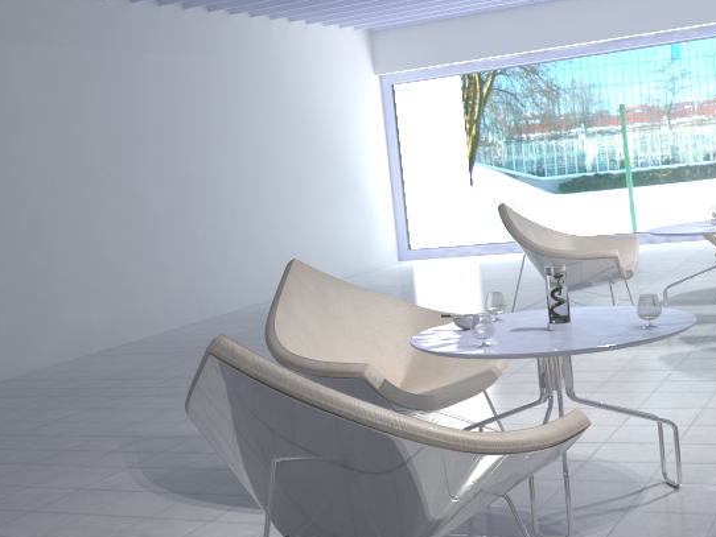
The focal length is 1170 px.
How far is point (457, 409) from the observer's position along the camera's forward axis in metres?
4.99

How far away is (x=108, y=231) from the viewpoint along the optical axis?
8215 millimetres

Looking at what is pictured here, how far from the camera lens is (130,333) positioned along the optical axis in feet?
27.4

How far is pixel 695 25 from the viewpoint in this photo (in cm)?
1104

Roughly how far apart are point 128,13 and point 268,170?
220cm

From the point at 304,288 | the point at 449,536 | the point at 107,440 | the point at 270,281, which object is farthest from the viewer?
the point at 270,281

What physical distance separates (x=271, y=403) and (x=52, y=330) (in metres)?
5.55

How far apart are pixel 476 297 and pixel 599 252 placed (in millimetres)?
2430

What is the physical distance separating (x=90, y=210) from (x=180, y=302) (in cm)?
123

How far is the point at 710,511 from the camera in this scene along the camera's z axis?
3338mm

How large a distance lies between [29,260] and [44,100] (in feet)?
3.56

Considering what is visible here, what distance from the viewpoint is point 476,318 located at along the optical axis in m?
3.26

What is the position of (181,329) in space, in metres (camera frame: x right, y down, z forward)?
(-1.33, 0.46, 8.79)

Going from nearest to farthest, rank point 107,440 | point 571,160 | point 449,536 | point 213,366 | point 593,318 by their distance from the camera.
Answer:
point 213,366 → point 449,536 → point 593,318 → point 107,440 → point 571,160

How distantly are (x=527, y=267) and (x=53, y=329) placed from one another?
15.3 ft

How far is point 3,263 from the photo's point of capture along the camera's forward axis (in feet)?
23.7

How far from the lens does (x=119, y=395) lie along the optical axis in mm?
6197

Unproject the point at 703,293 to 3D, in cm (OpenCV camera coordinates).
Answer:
(224, 17, 774)

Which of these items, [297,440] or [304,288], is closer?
[297,440]

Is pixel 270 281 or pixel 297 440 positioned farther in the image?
pixel 270 281

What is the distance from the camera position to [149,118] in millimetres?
8751

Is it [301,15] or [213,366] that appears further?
[301,15]

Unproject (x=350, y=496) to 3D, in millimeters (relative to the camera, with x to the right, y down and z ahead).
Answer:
(-16, 484, 2474)
